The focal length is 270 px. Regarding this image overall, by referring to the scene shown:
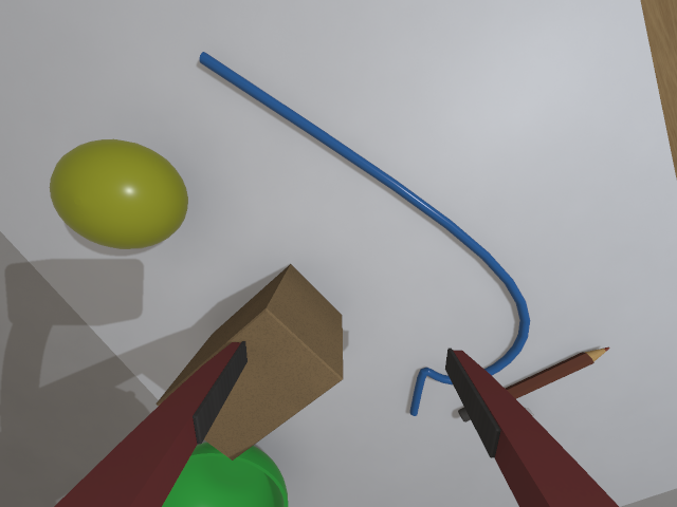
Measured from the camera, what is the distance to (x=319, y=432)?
0.226m

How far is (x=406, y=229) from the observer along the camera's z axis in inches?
6.94

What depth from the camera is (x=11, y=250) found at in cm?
18.4

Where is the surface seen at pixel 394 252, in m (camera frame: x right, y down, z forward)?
(0.038, 0.000, 0.181)

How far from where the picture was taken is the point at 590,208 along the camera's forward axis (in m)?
0.172

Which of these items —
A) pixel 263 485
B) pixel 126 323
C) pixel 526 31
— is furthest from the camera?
pixel 263 485

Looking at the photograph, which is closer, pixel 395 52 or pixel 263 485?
pixel 395 52

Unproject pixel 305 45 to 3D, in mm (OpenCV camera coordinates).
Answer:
(-18, -115, 147)

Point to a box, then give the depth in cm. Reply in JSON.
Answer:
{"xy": [275, 362], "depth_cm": 12.9}

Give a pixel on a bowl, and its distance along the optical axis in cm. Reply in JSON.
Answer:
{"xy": [229, 481], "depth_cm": 23.7}

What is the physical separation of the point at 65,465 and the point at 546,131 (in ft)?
1.522

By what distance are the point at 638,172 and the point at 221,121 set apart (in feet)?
0.844

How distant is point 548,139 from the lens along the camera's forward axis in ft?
0.526

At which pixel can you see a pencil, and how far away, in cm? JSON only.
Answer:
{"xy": [548, 375], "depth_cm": 20.0}

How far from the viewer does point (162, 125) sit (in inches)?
6.27

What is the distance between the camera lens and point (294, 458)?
235 mm

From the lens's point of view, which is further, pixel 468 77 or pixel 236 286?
pixel 236 286

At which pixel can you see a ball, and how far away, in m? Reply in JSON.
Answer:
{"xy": [119, 194], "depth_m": 0.119}

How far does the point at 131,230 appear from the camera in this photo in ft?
0.420

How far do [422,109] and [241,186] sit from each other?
0.391 ft

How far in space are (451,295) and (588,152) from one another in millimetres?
120
